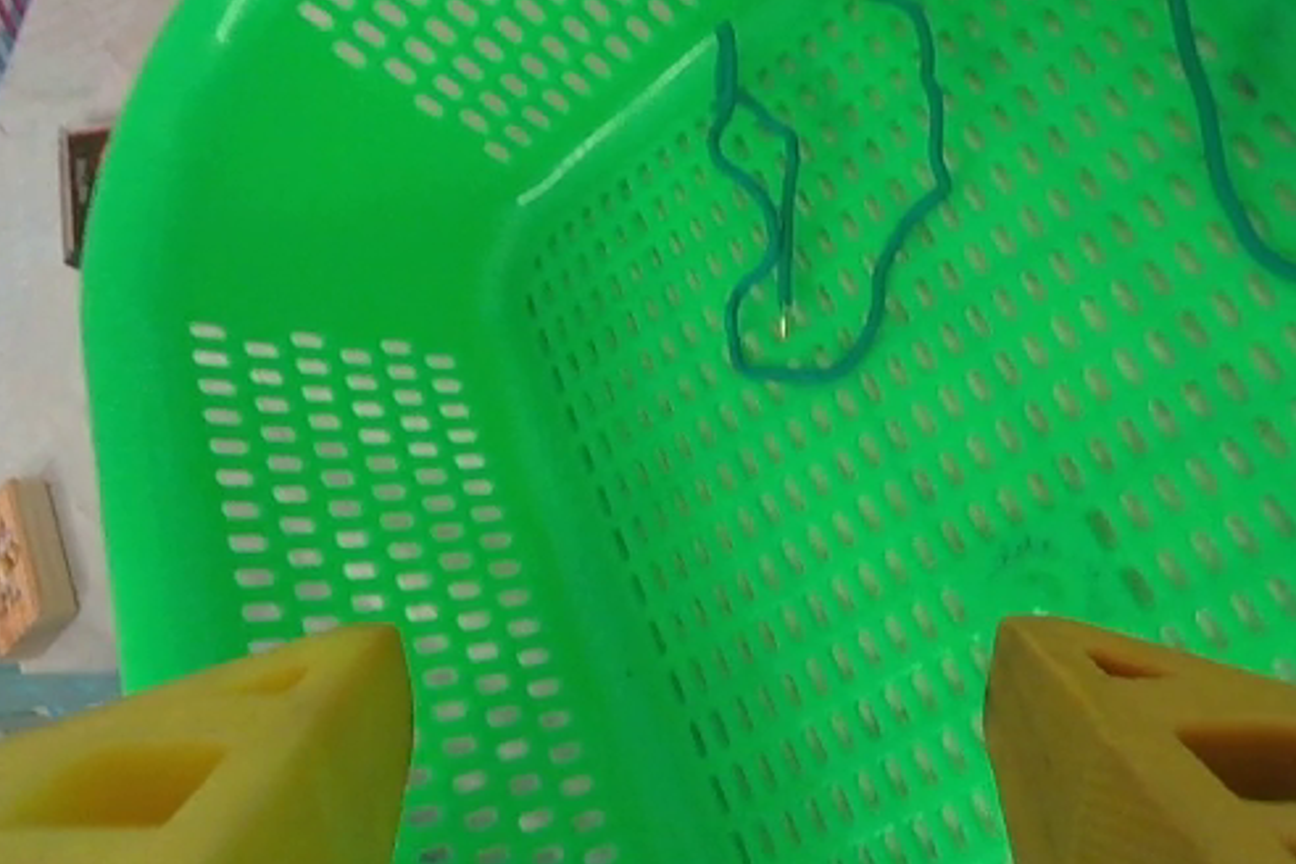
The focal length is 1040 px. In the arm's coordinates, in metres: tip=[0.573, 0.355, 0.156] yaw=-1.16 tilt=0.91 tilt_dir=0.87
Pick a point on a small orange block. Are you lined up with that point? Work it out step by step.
Small orange block: pixel (19, 562)
Spot straight below the gripper: (1019, 656)
Gap right in the picture ≈ -0.347 m
Gap up in the picture ≈ 0.030 m
Picture right, in the arm's axes = (cos(yaw), sin(yaw)) = (cos(-1.16), sin(-1.16)) = (0.399, -0.917)
Picture up, in the arm's axes = (-sin(yaw), cos(yaw)) = (0.917, 0.399)
Move = gap right × picture right + gap up × picture up = -0.347 × (0.399, -0.917) + 0.030 × (0.917, 0.399) = (-0.111, 0.330) m
Target = tip + move = (0.573, 0.355) + (-0.111, 0.330) = (0.462, 0.685) m
Length of the move = √((-0.111)² + 0.330²) = 0.348 m
Lined up (within 0.02 m)? 0.348 ≥ 0.02, so no
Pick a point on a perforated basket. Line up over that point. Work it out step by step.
Perforated basket: pixel (422, 246)
Spot straight below the gripper: (1019, 656)
Gap right in the picture ≈ -0.136 m
Gap up in the picture ≈ 0.102 m
Picture right, in the arm's axes = (cos(yaw), sin(yaw)) = (cos(-1.16), sin(-1.16)) = (0.399, -0.917)
Picture up, in the arm's axes = (-sin(yaw), cos(yaw)) = (0.917, 0.399)
Move = gap right × picture right + gap up × picture up = -0.136 × (0.399, -0.917) + 0.102 × (0.917, 0.399) = (0.039, 0.165) m
Target = tip + move = (0.573, 0.355) + (0.039, 0.165) = (0.612, 0.520) m
Length of the move = √(0.039² + 0.165²) = 0.170 m
Lined up before the move (within 0.02 m)? 0.170 ≥ 0.02, so no
